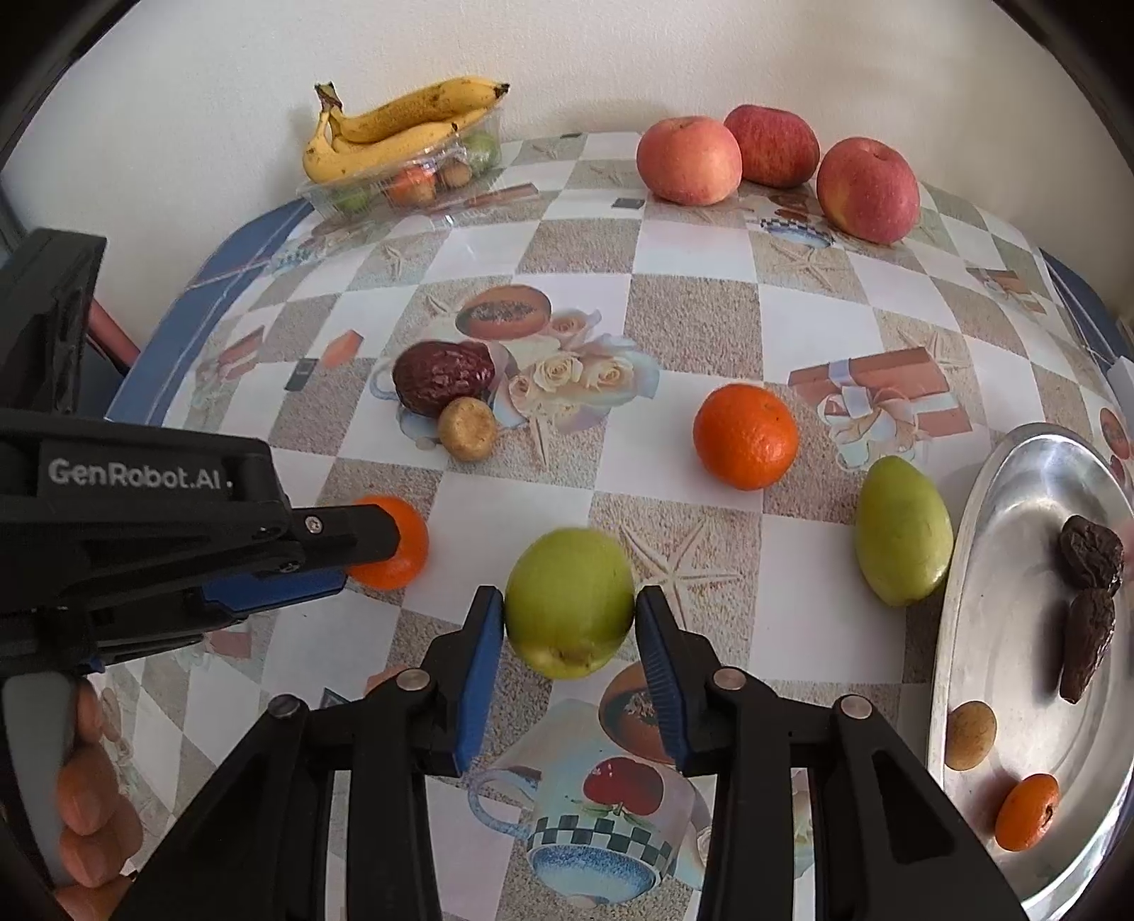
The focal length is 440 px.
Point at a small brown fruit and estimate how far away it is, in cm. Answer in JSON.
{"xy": [466, 426], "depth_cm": 16.7}
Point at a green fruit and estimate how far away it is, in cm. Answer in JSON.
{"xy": [904, 529], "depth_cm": 10.8}
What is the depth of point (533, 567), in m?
0.119
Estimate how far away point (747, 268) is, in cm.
19.8
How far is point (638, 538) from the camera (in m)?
0.156
